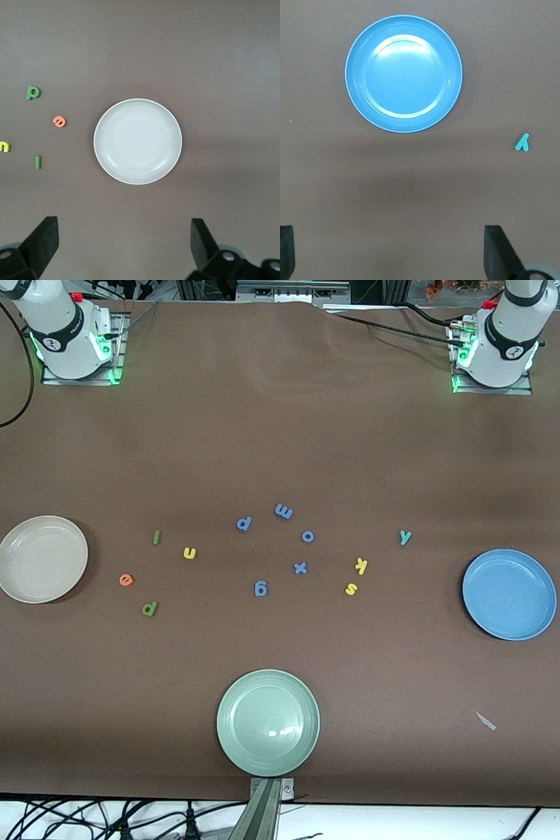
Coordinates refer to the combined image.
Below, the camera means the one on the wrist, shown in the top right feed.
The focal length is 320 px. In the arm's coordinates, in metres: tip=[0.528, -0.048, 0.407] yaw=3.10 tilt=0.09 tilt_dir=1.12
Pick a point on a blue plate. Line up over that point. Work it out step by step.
Blue plate: at (365, 103)
Going straight down, the gripper lands at: (412, 107)
Offset right in the picture ≈ -0.081 m
Offset up in the picture ≈ 0.009 m
Picture right, in the arm's axes = (cos(yaw), sin(yaw)) = (cos(3.10), sin(3.10)) = (-0.999, 0.042)
Picture up, in the arm's axes = (-sin(yaw), cos(yaw)) = (-0.042, -0.999)
Move = offset right × picture right + offset up × picture up = -0.081 × (-0.999, 0.042) + 0.009 × (-0.042, -0.999) = (0.081, -0.012) m
New position = tip + move = (0.528, -0.048) + (0.081, -0.012) = (0.609, -0.060) m
Distance to move = √(0.081² + (-0.012)²) = 0.082 m
Lined up before moving (within 0.02 m)? 0.082 ≥ 0.02, so no
